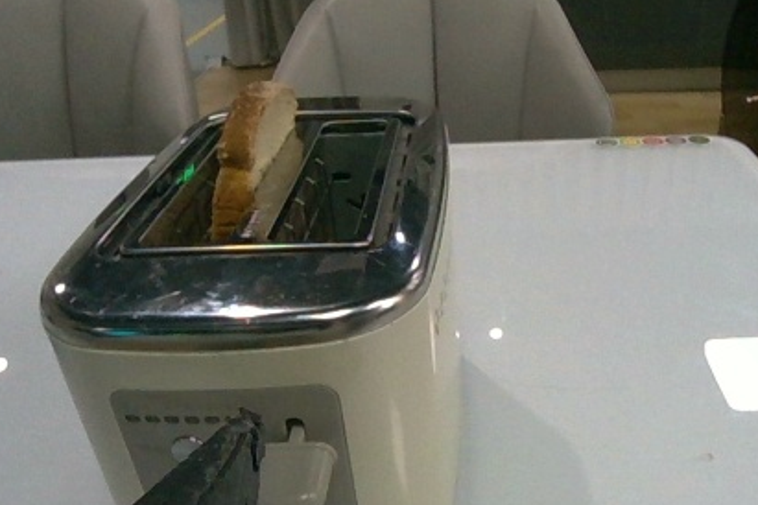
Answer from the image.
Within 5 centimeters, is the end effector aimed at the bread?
No.
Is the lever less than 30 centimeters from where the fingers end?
Yes.
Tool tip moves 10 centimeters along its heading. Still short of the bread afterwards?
Yes.
